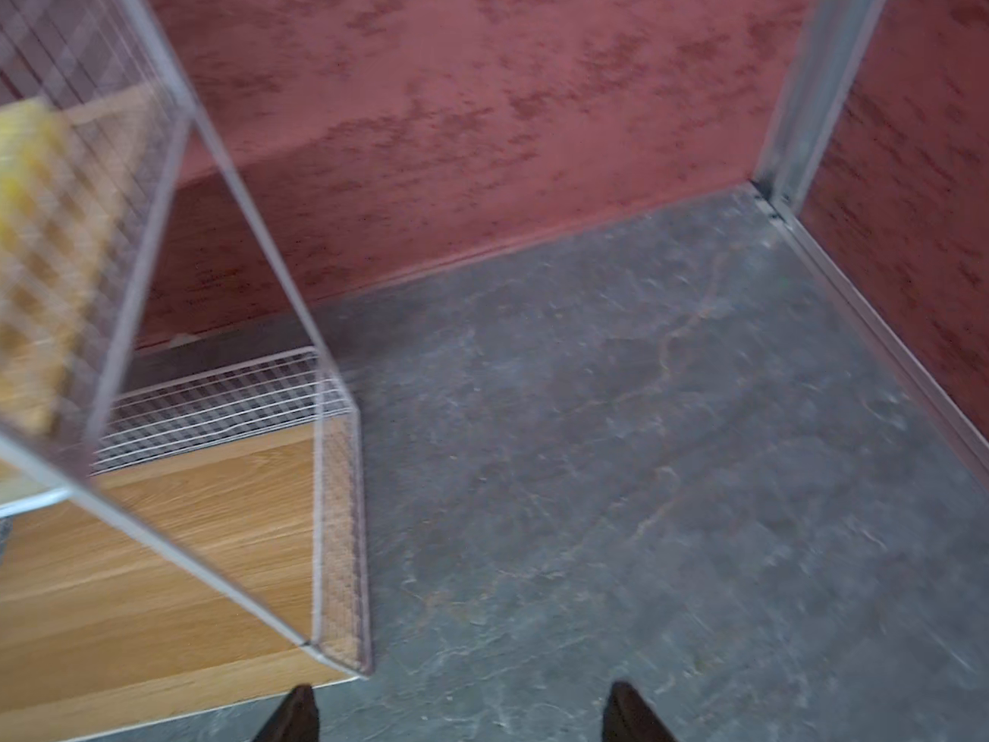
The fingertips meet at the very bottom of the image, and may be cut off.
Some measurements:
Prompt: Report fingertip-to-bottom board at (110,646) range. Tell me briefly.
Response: roughly 36.1 cm

